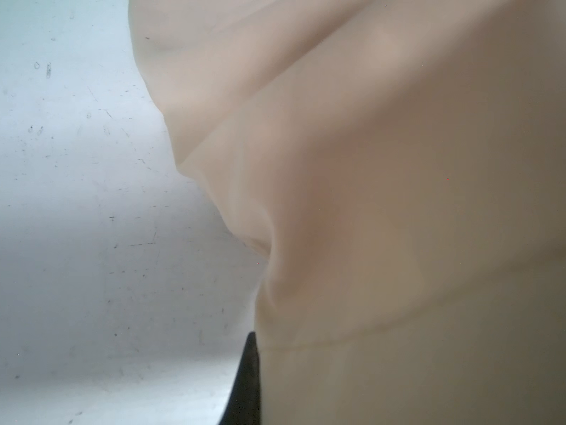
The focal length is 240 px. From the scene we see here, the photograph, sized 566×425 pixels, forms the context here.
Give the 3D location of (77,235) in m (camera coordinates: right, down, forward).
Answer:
(-0.139, 0.015, 0.148)

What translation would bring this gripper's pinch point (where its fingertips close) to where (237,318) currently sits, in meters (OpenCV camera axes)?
(-0.019, 0.013, 0.054)

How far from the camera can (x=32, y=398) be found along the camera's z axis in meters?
0.14

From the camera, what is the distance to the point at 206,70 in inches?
5.96

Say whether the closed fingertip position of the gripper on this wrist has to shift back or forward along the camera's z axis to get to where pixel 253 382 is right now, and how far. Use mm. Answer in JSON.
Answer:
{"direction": "back", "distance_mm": 27}

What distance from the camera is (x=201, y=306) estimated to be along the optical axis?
0.485 ft

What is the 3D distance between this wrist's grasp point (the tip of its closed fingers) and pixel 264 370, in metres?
0.02

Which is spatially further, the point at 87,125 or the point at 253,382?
the point at 87,125

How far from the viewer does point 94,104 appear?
159 mm

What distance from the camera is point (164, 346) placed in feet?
0.47

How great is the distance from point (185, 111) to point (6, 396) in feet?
0.66

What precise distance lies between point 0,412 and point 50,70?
0.22m

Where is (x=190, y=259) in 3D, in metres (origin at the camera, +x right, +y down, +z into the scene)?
(-0.061, 0.028, 0.150)

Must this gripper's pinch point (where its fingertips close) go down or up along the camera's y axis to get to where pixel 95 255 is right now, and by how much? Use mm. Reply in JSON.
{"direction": "up", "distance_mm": 22}

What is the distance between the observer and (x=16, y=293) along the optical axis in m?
0.14

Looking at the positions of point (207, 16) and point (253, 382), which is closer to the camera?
point (253, 382)

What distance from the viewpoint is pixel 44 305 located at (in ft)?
0.47

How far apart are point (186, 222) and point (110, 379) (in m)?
0.10

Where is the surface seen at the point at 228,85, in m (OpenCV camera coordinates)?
(-0.036, -0.077, 0.149)

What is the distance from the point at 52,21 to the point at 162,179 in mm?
154

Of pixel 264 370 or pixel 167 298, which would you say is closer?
pixel 264 370

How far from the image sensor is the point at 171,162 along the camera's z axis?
15.6 cm

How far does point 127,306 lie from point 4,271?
8.8cm

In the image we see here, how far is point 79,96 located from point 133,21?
6.7 cm

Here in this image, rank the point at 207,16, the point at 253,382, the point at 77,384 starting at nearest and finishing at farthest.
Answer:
the point at 253,382 → the point at 77,384 → the point at 207,16

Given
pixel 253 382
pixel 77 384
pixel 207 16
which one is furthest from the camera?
pixel 207 16

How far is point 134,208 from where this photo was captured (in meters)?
0.15
